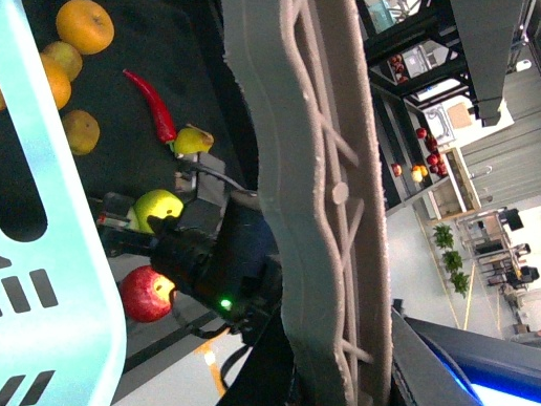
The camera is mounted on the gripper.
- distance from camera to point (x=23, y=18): 201 mm.
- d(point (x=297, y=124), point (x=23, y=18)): 199 mm.
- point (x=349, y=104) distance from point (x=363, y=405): 50 mm.
